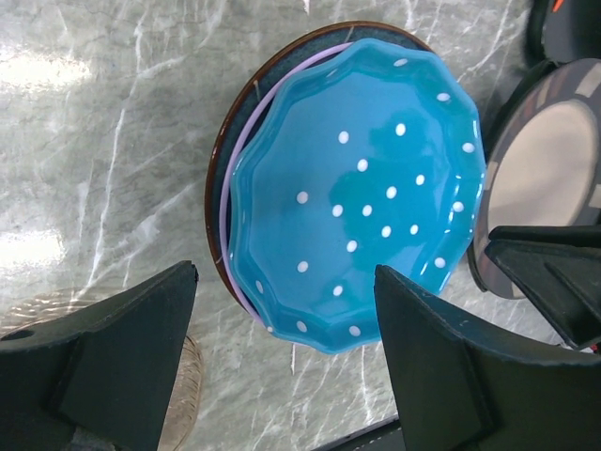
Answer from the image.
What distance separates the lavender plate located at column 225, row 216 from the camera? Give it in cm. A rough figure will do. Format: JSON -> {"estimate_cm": 19}
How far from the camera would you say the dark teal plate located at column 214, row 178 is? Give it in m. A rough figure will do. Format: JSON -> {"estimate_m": 0.20}
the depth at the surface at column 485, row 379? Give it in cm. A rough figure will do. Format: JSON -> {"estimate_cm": 6}
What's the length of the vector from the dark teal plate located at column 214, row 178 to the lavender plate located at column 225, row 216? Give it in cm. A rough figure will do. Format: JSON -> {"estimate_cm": 2}
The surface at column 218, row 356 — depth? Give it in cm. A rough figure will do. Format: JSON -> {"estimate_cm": 30}
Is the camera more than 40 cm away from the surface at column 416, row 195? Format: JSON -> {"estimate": false}
